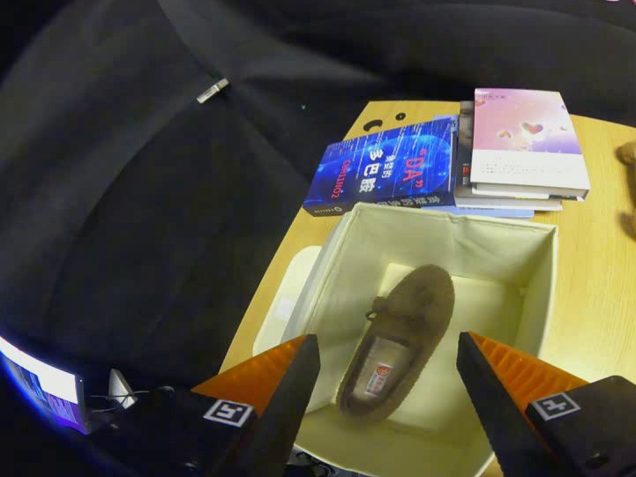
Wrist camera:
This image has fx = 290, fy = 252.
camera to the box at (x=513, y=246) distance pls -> About 0.218 m.
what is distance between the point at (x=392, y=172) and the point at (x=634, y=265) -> About 0.411 m.
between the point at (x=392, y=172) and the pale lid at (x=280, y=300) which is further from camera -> The pale lid at (x=280, y=300).
